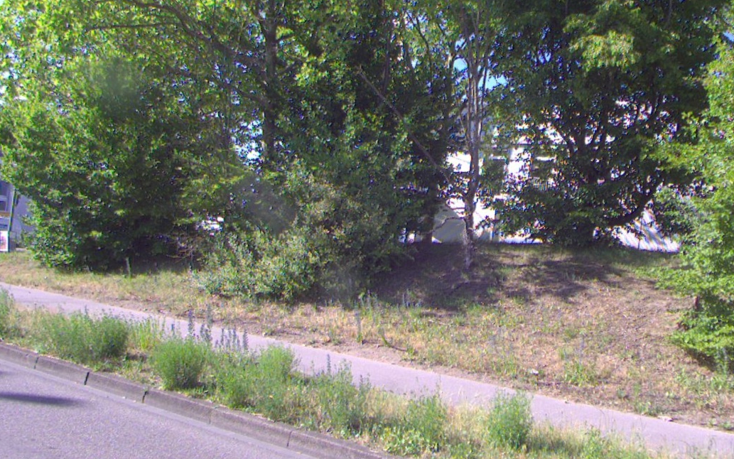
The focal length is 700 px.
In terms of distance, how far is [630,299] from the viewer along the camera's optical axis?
1205 centimetres

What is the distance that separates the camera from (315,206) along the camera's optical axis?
14.2m

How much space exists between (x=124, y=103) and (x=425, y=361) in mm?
11250

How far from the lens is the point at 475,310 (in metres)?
12.5

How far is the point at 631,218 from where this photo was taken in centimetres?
1612

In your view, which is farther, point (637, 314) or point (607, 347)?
point (637, 314)

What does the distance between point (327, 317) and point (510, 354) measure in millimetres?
3764

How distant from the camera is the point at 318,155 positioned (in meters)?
15.1

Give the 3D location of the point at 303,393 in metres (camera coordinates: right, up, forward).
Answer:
(-0.67, -1.67, 7.39)

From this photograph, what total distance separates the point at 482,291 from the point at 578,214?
2.80 m

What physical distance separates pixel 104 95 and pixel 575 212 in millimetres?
11185

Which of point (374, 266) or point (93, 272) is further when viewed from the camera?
point (93, 272)

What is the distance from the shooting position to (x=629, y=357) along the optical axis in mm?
10110

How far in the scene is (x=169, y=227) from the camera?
1801 centimetres

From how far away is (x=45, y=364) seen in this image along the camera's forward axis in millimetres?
8494

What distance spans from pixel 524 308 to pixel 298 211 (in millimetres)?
5179

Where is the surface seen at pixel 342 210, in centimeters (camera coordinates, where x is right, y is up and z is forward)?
(-49, 35, 1429)

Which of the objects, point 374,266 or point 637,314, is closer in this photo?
point 637,314

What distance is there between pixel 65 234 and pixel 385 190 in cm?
816

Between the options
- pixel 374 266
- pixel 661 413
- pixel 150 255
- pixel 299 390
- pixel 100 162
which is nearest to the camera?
pixel 299 390

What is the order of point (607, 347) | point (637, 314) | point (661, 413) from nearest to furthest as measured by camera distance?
point (661, 413) < point (607, 347) < point (637, 314)

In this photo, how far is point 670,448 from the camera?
6.71 meters

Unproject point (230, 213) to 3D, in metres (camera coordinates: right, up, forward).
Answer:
(-2.98, 0.32, 15.85)
